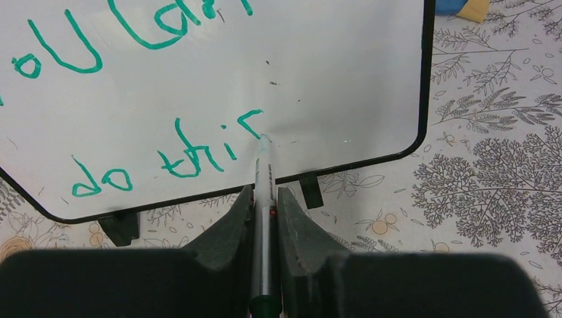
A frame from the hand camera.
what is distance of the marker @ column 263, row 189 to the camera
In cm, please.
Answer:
It's about 14.5 centimetres away.
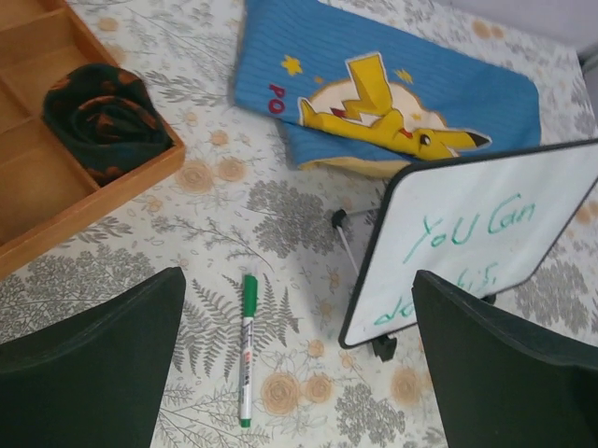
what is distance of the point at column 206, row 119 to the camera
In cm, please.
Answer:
It's about 45.0 centimetres away.
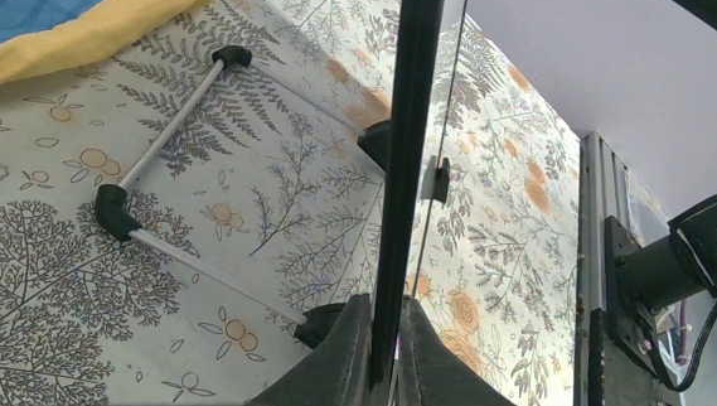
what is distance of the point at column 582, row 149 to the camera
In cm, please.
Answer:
It's about 72.4 centimetres away.
